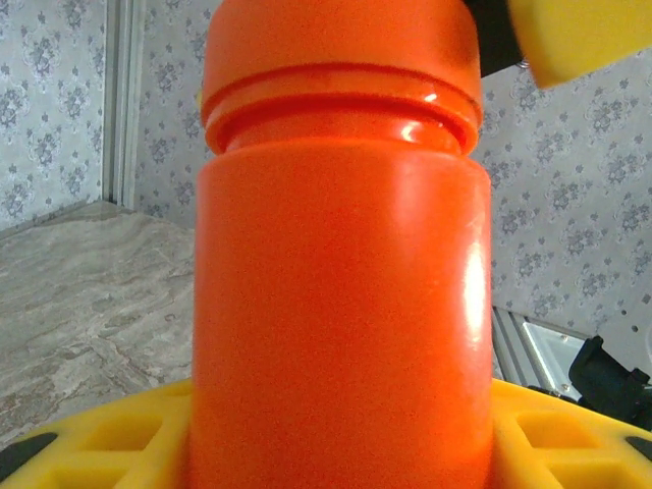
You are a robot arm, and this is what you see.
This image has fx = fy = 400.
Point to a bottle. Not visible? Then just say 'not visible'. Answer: (336, 306)
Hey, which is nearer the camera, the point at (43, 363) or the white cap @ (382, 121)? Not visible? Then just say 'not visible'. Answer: not visible
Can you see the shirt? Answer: no
